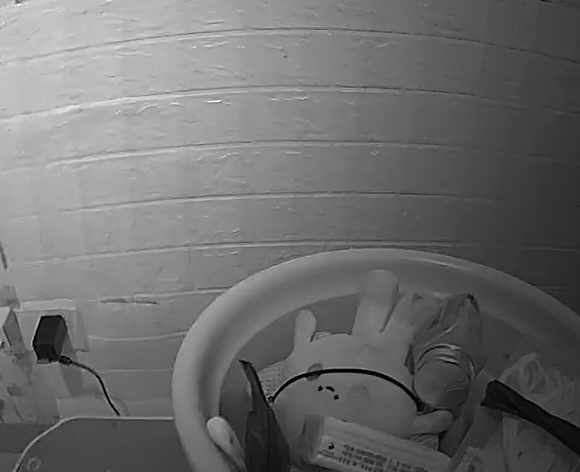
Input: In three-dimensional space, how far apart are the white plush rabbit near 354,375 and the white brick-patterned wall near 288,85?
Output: ~19.1 inches
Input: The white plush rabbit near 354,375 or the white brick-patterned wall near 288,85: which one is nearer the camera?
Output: the white plush rabbit
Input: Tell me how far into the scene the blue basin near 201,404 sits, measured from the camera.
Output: ~9.3 inches
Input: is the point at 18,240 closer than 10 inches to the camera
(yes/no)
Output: no
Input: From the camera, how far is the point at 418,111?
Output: ~27.1 inches
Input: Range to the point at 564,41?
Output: ~25.0 inches
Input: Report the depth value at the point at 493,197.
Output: ~29.5 inches
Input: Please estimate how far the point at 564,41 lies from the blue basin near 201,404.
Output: ~27.0 inches
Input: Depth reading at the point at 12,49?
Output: ~23.7 inches
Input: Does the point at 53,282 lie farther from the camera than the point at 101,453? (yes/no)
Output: yes
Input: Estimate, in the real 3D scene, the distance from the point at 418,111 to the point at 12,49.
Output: ~21.3 inches
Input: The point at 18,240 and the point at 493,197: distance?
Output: ~28.1 inches
